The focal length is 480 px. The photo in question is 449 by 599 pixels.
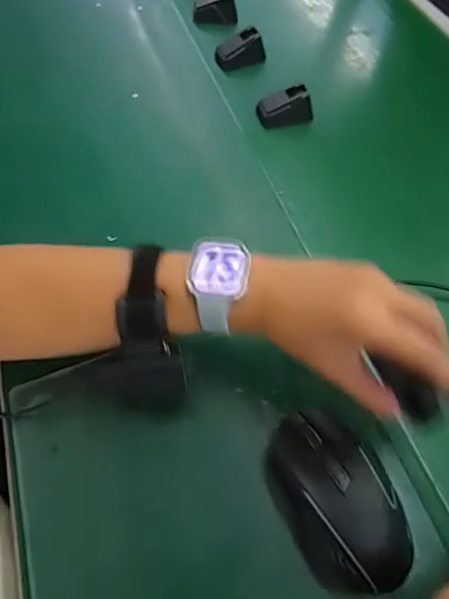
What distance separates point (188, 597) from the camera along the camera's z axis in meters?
0.53

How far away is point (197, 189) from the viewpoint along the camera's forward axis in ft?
2.20

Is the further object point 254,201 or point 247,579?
point 254,201

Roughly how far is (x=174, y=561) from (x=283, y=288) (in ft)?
1.13

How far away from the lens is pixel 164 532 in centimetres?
58.4

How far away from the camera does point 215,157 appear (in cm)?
65.7

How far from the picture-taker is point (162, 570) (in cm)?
55.6

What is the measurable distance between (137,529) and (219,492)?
0.09 meters

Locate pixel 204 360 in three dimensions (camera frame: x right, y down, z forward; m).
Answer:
(-0.017, 0.046, 0.459)

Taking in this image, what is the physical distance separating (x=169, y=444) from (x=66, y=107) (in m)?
0.46

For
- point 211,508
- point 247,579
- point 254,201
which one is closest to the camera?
point 247,579

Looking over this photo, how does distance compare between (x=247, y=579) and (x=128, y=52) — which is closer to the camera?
(x=247, y=579)

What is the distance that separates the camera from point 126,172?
664 millimetres

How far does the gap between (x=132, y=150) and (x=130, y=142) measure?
0.46 inches

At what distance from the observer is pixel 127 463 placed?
0.63 metres

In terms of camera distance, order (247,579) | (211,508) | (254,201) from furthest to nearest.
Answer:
(254,201)
(211,508)
(247,579)

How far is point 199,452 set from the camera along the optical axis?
637 millimetres

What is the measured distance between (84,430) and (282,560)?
0.890 feet

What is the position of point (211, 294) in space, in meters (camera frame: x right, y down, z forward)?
(-0.009, -0.009, 0.346)

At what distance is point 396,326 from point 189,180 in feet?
1.42

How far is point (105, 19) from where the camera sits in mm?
653

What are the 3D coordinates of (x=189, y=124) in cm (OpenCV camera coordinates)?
(-5.0, -25.3, 64.4)
